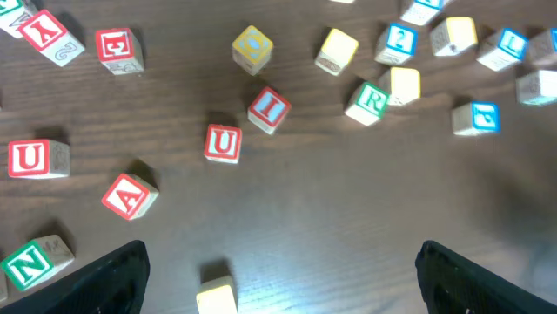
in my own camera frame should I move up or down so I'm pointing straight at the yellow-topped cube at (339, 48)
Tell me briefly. Up from the camera's view.
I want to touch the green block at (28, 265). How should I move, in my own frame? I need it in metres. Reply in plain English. 0.200 m to the left, 0.103 m down and 0.091 m forward to reach the green block at (28, 265).
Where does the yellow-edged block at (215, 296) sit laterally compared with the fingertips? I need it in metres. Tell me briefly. 0.055 m to the left, approximately.
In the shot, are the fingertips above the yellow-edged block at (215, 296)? Yes.
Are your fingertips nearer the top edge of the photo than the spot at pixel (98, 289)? Yes.
